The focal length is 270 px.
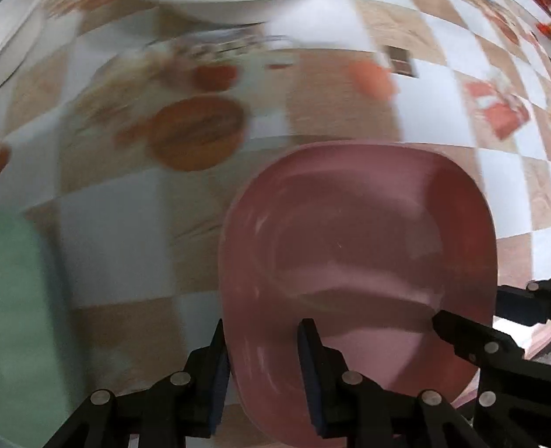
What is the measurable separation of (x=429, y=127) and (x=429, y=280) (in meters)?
0.096

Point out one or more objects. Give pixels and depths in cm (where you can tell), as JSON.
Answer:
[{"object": "pink plate", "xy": [359, 267], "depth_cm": 12.8}, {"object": "table", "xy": [535, 145]}, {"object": "green plate", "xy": [4, 324]}]

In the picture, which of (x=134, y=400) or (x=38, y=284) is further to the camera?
(x=38, y=284)

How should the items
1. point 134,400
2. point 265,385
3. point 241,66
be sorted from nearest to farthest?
point 134,400 → point 265,385 → point 241,66

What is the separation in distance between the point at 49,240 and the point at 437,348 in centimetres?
24.6

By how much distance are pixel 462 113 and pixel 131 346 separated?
26.6cm

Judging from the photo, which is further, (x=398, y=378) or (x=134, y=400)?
(x=398, y=378)

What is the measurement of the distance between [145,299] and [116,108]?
0.377 ft

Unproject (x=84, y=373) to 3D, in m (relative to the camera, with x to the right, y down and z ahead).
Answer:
(-0.122, 0.090, 0.119)

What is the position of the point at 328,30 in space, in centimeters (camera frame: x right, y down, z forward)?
(3.6, -13.2, 14.6)

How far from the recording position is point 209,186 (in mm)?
134

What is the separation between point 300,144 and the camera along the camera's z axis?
138 millimetres

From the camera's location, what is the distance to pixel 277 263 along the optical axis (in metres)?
0.126

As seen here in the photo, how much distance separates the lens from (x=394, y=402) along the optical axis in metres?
0.064

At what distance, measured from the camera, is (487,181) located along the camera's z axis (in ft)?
0.486

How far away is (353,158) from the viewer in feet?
0.422

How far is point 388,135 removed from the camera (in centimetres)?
14.3

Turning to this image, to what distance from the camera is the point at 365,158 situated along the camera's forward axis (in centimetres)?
12.9
